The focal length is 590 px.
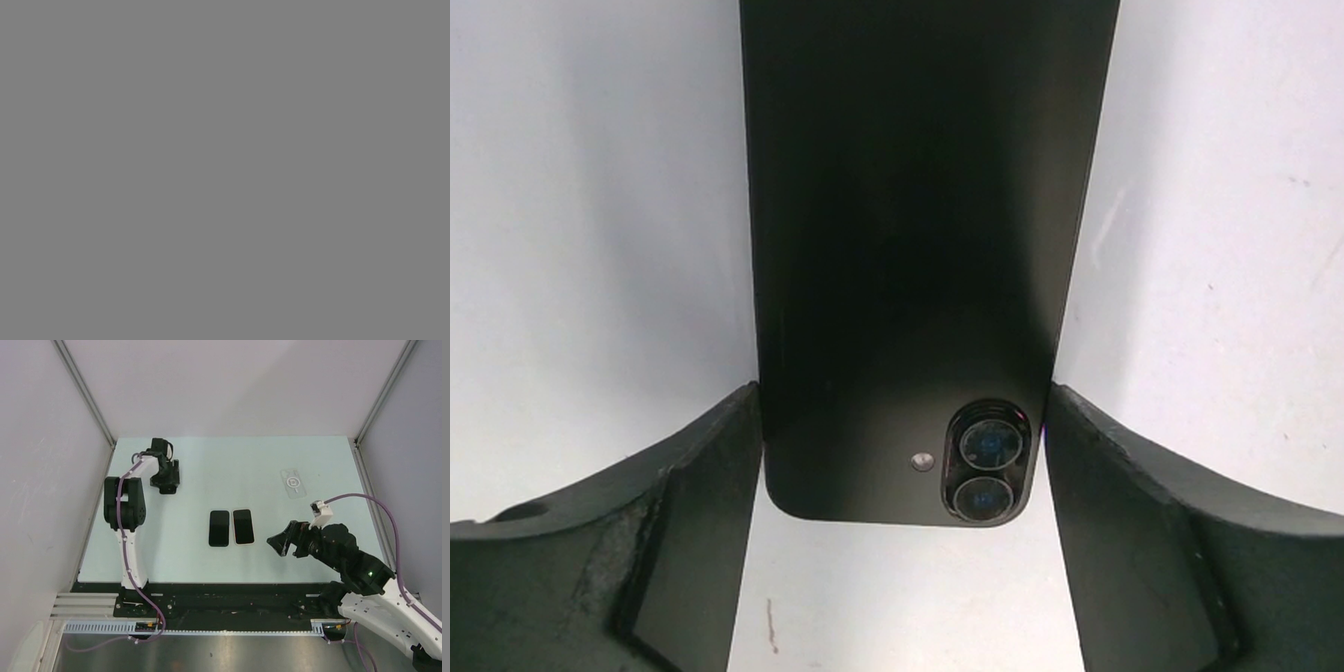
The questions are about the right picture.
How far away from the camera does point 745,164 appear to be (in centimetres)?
12.6

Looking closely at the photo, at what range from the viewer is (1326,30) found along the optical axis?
110 millimetres

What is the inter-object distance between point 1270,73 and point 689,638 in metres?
0.150

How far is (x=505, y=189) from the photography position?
0.426 ft

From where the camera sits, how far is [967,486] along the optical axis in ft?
0.485

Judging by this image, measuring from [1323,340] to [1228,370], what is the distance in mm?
23

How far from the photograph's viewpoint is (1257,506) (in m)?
0.074

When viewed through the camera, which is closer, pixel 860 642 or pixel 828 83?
pixel 828 83

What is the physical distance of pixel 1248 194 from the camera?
0.405 ft

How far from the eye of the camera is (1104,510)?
0.346ft

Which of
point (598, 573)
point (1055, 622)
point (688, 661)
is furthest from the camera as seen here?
point (1055, 622)

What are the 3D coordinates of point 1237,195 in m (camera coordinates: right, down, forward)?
(0.074, -0.030, 0.124)

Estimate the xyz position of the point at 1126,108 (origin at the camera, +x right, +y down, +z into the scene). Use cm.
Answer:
(4.7, -4.7, 11.7)

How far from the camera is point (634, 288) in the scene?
13.9 centimetres

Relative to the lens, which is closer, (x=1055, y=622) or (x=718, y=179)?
(x=718, y=179)

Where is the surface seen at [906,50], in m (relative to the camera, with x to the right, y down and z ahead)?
(0.002, -0.052, 0.107)

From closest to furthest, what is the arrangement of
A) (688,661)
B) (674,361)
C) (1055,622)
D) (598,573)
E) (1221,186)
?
(598,573)
(688,661)
(1221,186)
(674,361)
(1055,622)

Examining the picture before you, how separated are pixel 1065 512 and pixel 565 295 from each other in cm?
12.7

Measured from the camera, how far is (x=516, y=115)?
0.404ft

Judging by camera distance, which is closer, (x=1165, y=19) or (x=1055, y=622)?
(x=1165, y=19)

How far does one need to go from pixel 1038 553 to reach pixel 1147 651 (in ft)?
0.276

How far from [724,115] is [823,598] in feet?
0.454

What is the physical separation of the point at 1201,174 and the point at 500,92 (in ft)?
0.482
